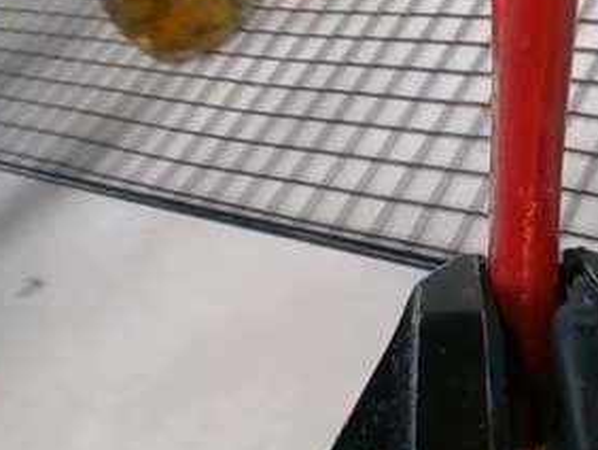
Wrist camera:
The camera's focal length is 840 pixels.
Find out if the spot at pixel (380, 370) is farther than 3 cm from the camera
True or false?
true
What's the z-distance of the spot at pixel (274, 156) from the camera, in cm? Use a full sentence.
The camera is separated from the spot at pixel (274, 156) by 26.9 cm.
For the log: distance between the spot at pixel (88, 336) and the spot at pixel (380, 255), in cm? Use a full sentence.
The distance separating the spot at pixel (88, 336) and the spot at pixel (380, 255) is roughly 9.2 cm.
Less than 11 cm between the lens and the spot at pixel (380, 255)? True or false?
false
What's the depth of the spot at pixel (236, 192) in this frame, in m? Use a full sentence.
The distance between the lens and the spot at pixel (236, 192) is 0.266 m.
